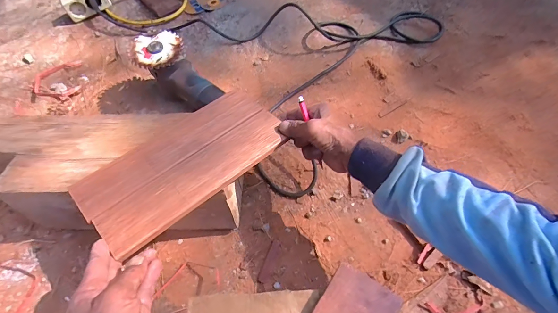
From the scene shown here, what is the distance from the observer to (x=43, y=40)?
0.80 metres

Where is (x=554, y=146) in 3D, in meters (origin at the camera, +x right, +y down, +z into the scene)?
(0.509, -0.019, 0.578)

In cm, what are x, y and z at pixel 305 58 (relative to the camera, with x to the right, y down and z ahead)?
(6.0, -21.9, 70.0)

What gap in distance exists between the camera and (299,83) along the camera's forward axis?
661mm

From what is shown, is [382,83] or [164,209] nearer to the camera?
[164,209]

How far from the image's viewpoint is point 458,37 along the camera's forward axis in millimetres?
737

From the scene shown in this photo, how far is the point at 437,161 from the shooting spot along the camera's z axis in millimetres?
575

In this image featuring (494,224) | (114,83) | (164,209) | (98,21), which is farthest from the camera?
(98,21)

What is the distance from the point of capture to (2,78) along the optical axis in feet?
2.40

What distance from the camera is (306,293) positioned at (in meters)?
0.31

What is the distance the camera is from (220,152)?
1.356 feet

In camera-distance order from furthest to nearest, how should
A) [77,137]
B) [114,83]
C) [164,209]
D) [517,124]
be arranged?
[114,83], [517,124], [77,137], [164,209]

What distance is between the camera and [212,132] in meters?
0.44

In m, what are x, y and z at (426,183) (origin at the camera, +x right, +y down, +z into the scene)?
(0.152, 0.028, 0.323)

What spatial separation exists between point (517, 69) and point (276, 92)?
542mm

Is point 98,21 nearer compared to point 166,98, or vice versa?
point 166,98

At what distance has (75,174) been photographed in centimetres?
41.3

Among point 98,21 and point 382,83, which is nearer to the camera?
point 382,83

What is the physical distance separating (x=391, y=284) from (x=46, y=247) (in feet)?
1.73

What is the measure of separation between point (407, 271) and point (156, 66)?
55.4 cm

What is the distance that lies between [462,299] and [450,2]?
0.76m

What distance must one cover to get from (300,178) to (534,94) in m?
0.51

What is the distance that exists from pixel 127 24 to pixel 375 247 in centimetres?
80.9
